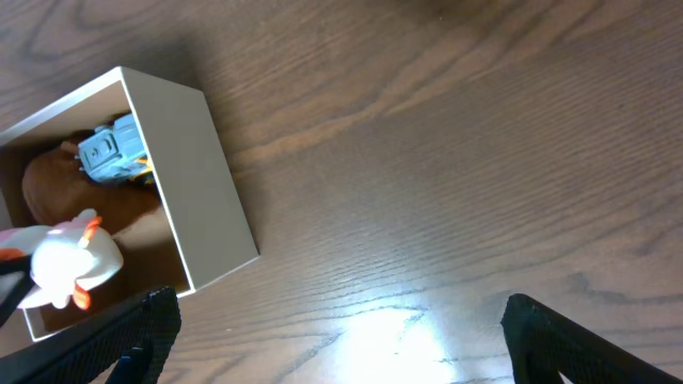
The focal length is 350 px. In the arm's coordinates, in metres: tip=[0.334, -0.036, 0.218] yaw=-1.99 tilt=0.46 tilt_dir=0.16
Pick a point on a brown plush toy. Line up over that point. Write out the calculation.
Brown plush toy: at (60, 191)
Spot straight below the gripper: (405, 217)
Offset right in the picture ~ -0.309 m
Offset up in the picture ~ 0.021 m
Picture right, in the arm's axes = (cos(yaw), sin(yaw)) = (cos(-1.99), sin(-1.99)) = (-0.407, -0.913)
Picture up, in the arm's axes = (-sin(yaw), cos(yaw)) = (0.913, -0.407)
Move = offset right * picture right + offset up * picture up = -0.309 * (-0.407, -0.913) + 0.021 * (0.913, -0.407) = (0.145, 0.274) m
New position = tip + move = (0.334, -0.036) + (0.145, 0.274) = (0.479, 0.238) m
Length of the move = sqrt(0.145**2 + 0.274**2) = 0.310 m
Lined up before the move (within 0.02 m)? 0.310 >= 0.02, so no
